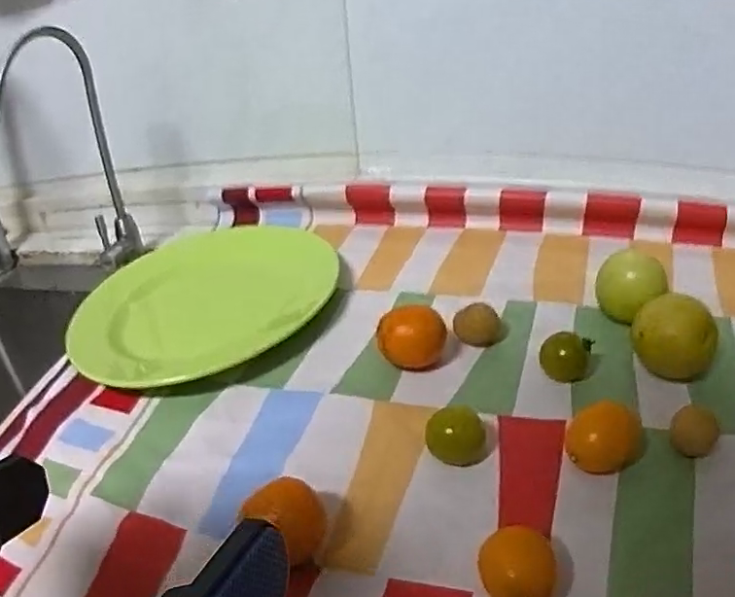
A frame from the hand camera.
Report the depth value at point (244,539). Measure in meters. About 0.100 m from the camera.
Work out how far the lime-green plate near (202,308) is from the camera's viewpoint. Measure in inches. Its depth is about 17.8 in.
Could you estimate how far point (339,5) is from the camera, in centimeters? 47.3 cm from the camera.
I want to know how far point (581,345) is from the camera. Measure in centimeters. Depth: 31.7 cm.
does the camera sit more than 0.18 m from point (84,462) Yep
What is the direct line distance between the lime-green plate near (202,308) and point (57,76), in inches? That's roughly 16.0 in.
